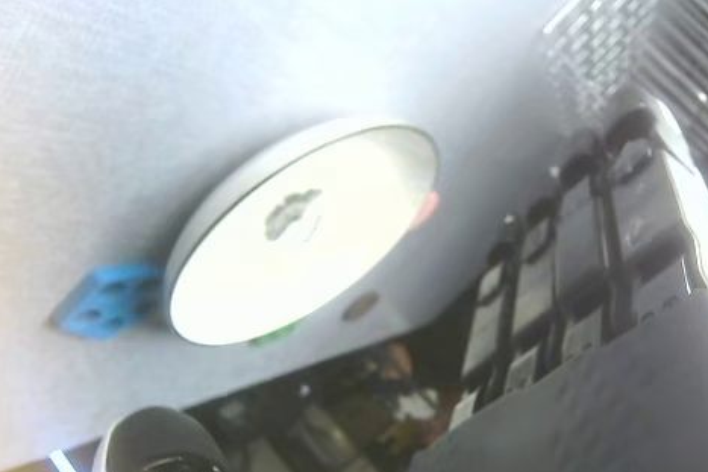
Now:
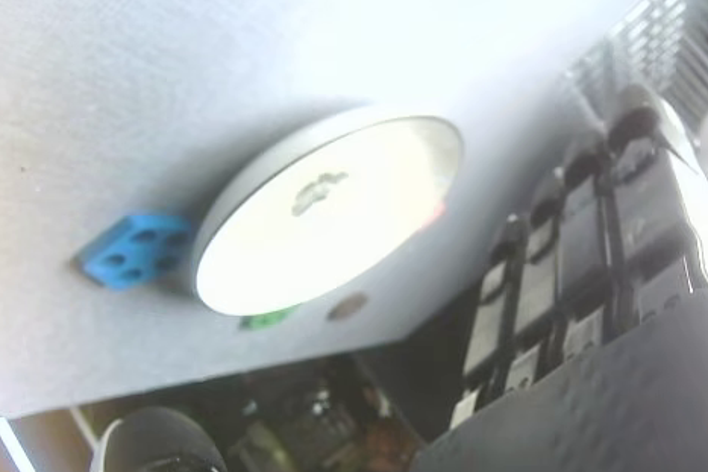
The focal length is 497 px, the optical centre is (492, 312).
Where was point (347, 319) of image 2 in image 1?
[363, 317]
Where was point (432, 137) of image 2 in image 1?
[398, 145]
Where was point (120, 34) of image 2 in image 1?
[14, 111]
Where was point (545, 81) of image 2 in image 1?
[523, 55]
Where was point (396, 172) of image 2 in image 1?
[370, 179]
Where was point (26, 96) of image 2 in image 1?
out of view
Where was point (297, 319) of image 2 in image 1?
[310, 326]
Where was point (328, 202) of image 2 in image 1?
[304, 221]
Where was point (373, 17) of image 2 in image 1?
[299, 33]
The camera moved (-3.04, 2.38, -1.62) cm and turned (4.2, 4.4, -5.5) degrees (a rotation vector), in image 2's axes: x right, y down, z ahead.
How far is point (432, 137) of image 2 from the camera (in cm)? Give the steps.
Match in image 1: (398, 145)
Lens distortion: small
With the camera's turn undone = (398, 145) rotated by (-4.2, -4.4, 5.5) degrees = (375, 172)
Disparity in x = 375 - 432 = -57 px
Pixels from centre = 375 - 492 = -117 px
Depth = (focal length * move right - pixels from centre * move ahead) / disparity = (497 * (-3.04) - (-117) * (-1.62)) / (-57) = (-1510.88 - 189.54) / (-57) = -1700.42 / (-57) = 29.8 cm
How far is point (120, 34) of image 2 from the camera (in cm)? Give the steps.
Match in image 1: (14, 111)
Lens distortion: too large to triangulate
Estimated depth ~ 15.3 cm
